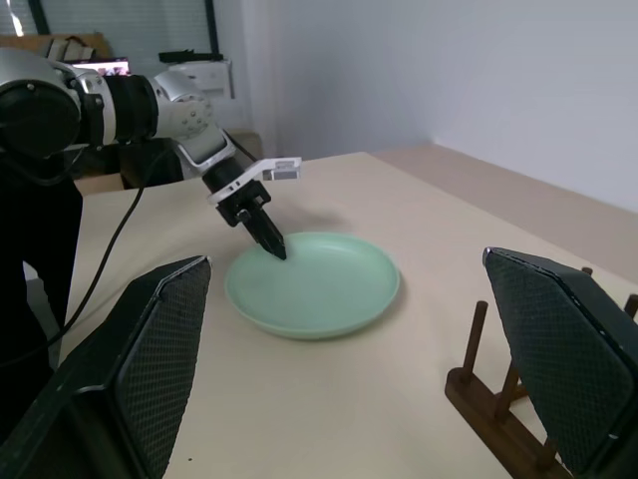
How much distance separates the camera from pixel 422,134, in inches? Depth: 37.6 in.
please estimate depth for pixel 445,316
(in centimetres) I'd say 38.5 cm.
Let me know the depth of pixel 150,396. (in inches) Somewhere near 2.6 in.
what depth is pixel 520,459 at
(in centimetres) I'd estimate 25.1 cm.
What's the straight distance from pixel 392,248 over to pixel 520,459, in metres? Estimated: 0.289 m.
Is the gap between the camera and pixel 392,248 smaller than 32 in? yep
